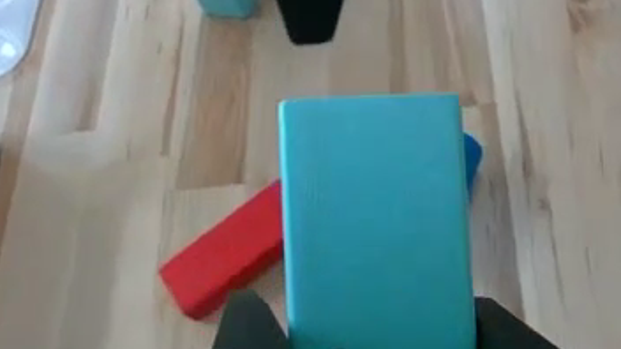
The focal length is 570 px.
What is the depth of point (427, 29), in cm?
31.2
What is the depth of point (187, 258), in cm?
26.6
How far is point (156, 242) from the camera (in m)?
0.286
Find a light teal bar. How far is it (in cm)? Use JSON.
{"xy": [374, 277], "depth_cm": 9.4}
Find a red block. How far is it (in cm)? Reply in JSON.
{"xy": [228, 252], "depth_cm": 26.4}
